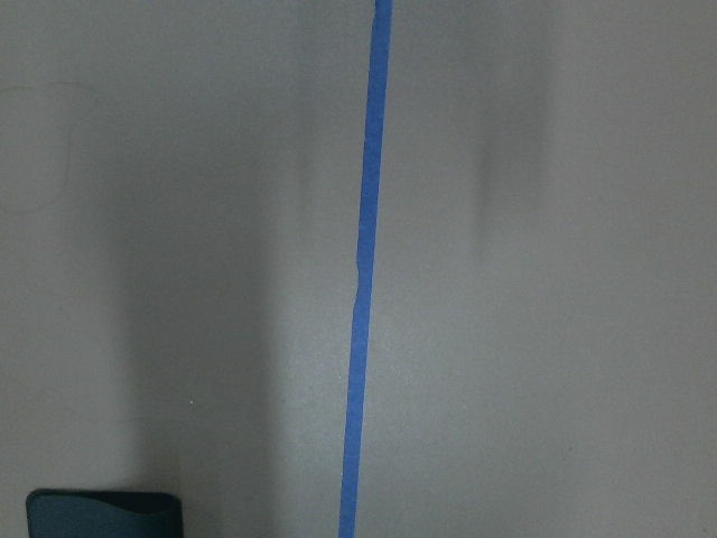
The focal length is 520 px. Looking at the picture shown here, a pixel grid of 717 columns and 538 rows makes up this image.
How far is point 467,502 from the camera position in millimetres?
322

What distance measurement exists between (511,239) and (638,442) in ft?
0.49

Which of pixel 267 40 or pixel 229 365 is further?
pixel 229 365

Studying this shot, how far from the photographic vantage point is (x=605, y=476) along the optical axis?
318 millimetres

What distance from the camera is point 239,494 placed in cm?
32.2

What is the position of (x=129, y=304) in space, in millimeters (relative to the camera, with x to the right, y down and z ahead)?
(-134, 22, 301)

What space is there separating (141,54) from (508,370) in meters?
0.27

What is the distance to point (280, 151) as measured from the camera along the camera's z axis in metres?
0.28

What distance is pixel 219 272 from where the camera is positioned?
0.975 ft

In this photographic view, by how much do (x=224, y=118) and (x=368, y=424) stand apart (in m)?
0.20

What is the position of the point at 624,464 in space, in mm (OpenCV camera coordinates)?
(163, 121, 316)

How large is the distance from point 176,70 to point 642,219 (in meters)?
0.27

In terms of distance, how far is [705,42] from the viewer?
0.899 feet

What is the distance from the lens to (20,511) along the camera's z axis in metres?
0.33

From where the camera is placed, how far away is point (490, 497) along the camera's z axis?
32.1 cm

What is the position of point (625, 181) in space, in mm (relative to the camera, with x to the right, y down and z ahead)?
(148, -48, 287)

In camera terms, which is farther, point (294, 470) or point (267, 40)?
point (294, 470)

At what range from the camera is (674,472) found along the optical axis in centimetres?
31.7

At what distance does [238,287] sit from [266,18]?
14.7 centimetres

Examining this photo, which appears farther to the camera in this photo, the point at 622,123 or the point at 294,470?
the point at 294,470

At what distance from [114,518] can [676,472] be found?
1.126 ft
